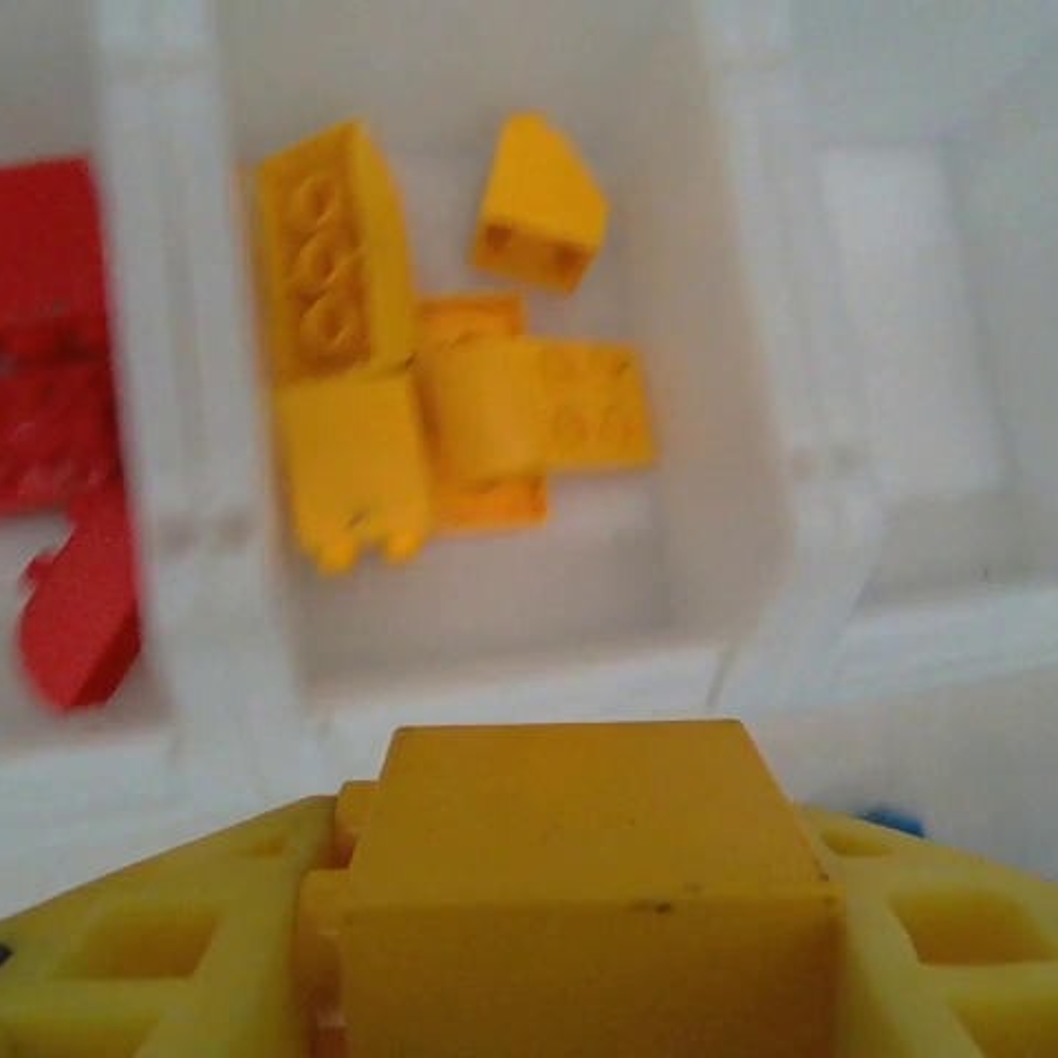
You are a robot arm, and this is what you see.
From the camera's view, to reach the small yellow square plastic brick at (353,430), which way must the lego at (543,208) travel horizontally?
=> left
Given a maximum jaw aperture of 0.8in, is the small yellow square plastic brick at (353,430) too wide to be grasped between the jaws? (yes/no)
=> yes
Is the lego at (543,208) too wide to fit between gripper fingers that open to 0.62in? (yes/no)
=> yes
